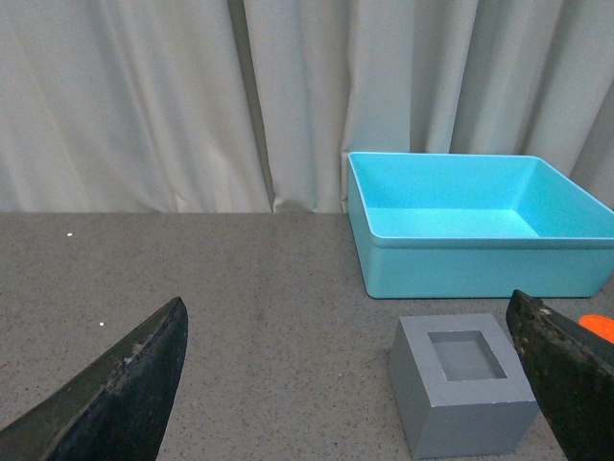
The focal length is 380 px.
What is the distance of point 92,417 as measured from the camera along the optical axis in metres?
0.062

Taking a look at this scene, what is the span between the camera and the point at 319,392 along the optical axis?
371mm

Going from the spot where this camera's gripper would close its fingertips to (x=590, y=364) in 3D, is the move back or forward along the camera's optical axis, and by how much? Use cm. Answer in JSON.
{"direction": "back", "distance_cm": 2.9}

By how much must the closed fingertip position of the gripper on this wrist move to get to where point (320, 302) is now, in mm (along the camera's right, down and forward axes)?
(8, 63, 374)

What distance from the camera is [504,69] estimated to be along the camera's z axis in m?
0.548

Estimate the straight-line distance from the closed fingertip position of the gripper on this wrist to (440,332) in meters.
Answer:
0.267

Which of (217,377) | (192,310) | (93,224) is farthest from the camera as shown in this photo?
(93,224)

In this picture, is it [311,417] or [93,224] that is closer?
[311,417]

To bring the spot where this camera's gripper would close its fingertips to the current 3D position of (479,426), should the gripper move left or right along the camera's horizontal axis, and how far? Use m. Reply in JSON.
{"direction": "right", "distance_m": 0.125}

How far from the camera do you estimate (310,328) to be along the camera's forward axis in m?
0.439

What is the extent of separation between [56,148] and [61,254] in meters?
0.170

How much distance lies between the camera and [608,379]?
70 mm

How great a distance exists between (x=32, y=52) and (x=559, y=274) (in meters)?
0.726

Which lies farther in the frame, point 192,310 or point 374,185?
point 374,185

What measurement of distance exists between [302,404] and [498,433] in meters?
0.167

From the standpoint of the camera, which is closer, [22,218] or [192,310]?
[192,310]

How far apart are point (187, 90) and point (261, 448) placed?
0.470 metres

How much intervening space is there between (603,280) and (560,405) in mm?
497

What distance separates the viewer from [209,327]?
1.434ft

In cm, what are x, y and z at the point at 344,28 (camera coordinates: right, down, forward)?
(5.3, -28.3, 51.8)

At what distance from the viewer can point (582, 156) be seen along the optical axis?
2.091 ft

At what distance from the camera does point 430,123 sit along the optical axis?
0.598 metres

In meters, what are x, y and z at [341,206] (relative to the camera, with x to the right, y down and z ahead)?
(0.060, -0.052, 0.664)

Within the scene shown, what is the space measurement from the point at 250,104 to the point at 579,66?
1.589ft

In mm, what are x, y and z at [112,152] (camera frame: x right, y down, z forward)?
(-294, -127, 578)

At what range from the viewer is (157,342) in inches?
3.16

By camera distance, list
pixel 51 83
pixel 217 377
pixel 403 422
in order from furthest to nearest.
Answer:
1. pixel 51 83
2. pixel 217 377
3. pixel 403 422
